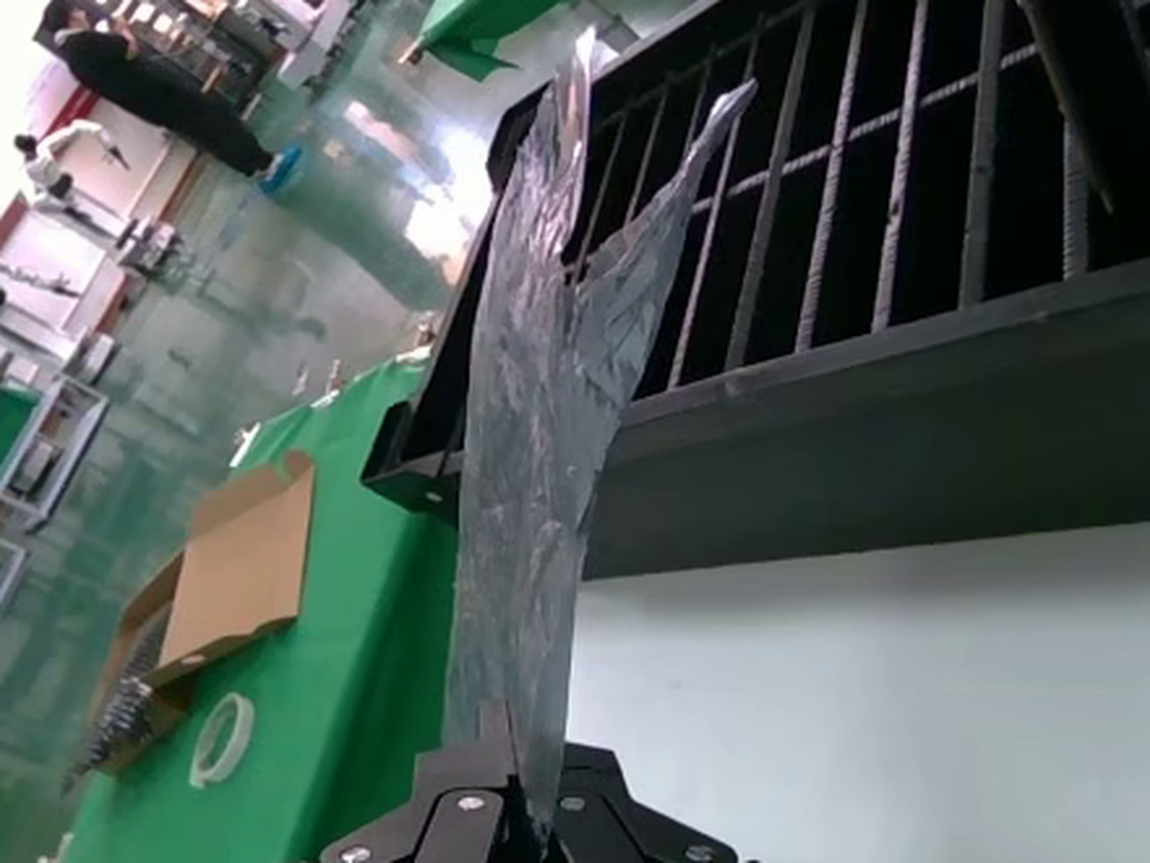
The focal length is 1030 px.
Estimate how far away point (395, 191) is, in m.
4.237
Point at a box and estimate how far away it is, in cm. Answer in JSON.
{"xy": [230, 587], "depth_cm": 114.5}
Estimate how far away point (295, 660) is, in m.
1.002
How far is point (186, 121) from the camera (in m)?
5.585
